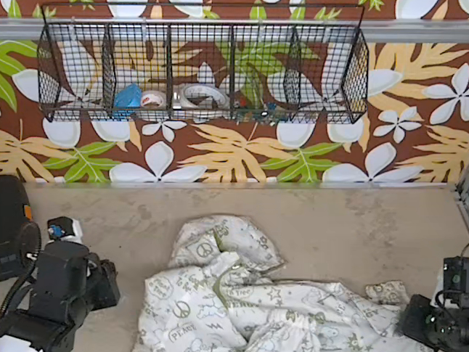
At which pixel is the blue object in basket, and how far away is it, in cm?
(128, 96), 94.5 cm
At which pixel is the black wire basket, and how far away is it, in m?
(173, 60), 0.991 m
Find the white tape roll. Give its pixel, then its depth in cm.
(220, 97), 99.2 cm
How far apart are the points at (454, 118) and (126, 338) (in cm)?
82.6
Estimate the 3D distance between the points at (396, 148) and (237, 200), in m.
0.38
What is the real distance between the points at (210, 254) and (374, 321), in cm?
30.5
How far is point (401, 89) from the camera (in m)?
1.08
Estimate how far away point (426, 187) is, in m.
1.26
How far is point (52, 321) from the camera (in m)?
0.65
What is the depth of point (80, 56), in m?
0.98
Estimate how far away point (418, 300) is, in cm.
82.3
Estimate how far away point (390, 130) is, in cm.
116.0
